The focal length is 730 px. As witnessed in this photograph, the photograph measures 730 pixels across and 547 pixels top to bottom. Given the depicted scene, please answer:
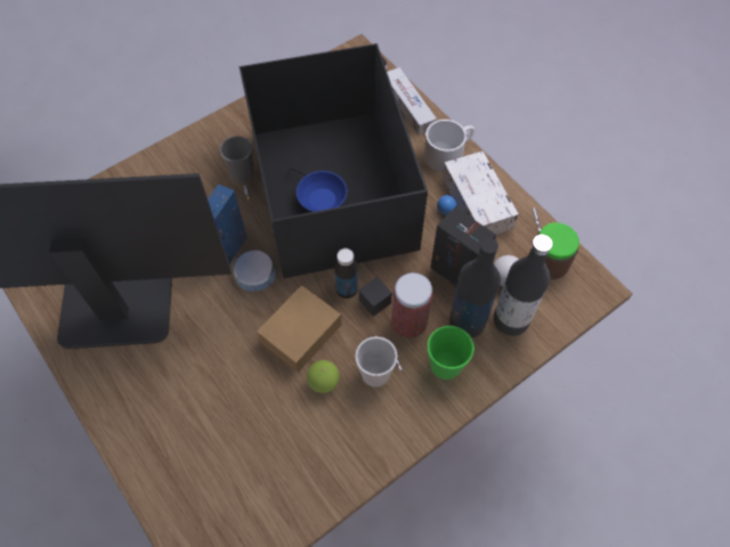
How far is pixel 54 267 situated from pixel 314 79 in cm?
67.5

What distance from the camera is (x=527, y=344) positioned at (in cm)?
146.0

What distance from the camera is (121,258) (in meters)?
1.322

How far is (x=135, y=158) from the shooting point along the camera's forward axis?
1.687 m

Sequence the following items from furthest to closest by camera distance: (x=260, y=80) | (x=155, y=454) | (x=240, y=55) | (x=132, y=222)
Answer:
(x=240, y=55), (x=260, y=80), (x=155, y=454), (x=132, y=222)

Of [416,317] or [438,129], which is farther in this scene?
[438,129]

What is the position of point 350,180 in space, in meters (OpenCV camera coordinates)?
(-0.032, -0.212, 1.654)

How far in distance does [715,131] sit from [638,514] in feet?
4.547

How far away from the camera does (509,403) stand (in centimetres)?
203.8

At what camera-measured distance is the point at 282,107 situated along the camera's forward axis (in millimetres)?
1661

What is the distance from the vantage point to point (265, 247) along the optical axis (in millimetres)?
1571

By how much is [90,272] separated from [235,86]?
4.824 feet

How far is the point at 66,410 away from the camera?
2032mm

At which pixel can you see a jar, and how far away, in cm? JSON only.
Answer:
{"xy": [411, 304], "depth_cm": 134.1}

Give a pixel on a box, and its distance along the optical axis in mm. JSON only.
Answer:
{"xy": [456, 244], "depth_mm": 1397}

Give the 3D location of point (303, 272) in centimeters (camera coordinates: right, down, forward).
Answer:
(-12.9, -0.1, 153.2)

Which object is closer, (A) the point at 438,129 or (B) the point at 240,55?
(A) the point at 438,129

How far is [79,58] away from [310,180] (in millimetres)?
1517

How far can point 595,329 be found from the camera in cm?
214.8
